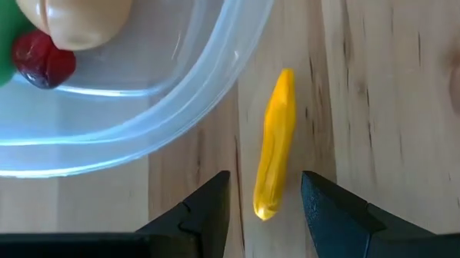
fingers to the red berry at (45, 64) how far
Spell it out.
one hundred five millimetres
